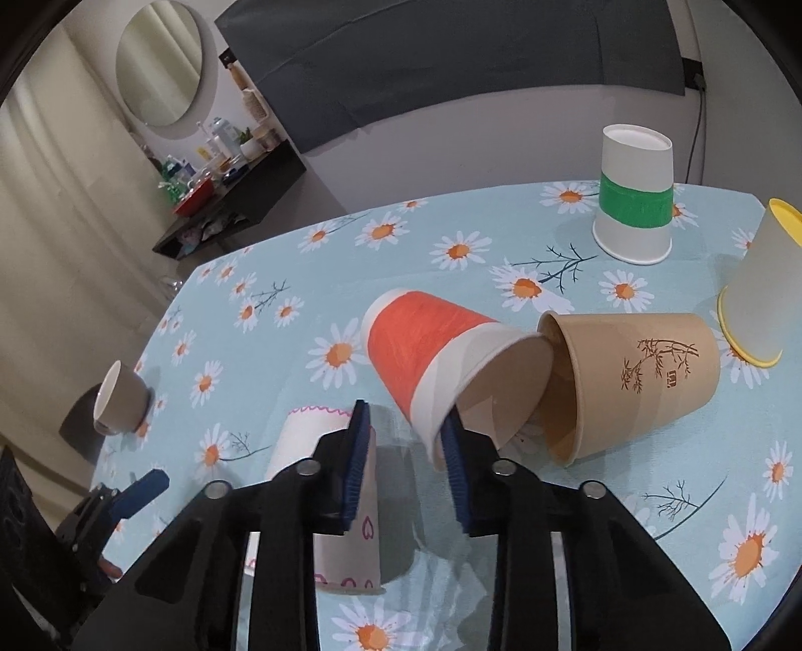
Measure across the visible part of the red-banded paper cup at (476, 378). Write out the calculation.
Physical size ≈ 9.1 cm
Edge pixels: (423, 292), (512, 437)
Size in pixels = √((512 − 423)² + (437 − 292)²) = 170 px
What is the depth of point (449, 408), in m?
0.105
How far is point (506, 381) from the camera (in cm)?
12.7
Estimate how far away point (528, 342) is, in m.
0.114
